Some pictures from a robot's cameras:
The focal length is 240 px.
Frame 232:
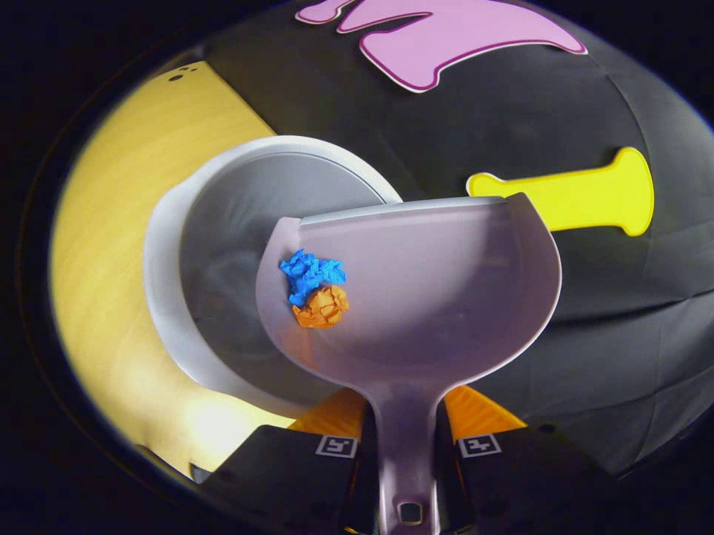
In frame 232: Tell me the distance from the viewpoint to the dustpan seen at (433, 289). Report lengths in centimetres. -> 15.2
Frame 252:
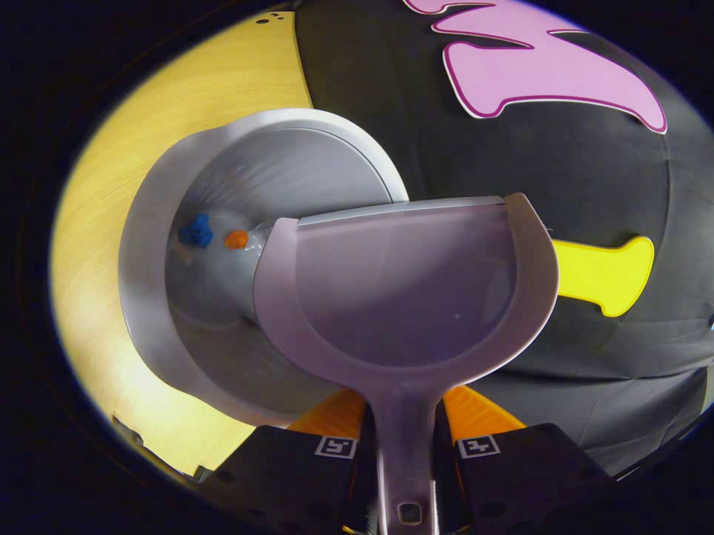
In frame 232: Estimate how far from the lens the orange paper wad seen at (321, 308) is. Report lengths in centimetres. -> 15.9
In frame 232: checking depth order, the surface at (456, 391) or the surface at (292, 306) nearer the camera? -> surface at (456, 391)
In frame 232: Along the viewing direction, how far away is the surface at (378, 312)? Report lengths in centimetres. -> 15.6
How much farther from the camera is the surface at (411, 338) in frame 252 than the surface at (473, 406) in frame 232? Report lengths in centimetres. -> 6.0
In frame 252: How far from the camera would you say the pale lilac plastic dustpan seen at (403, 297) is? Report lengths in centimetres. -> 15.5
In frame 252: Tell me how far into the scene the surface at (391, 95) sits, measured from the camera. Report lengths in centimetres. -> 30.1
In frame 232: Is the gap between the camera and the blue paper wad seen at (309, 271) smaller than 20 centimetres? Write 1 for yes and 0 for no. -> 1
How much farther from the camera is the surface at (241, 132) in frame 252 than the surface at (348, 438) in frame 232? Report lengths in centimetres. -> 5.5
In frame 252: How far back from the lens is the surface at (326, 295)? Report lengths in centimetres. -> 16.8
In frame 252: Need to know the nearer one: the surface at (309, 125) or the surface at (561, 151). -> surface at (309, 125)
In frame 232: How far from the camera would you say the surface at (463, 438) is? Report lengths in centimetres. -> 5.6
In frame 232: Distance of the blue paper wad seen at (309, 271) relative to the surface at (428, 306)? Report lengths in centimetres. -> 8.6
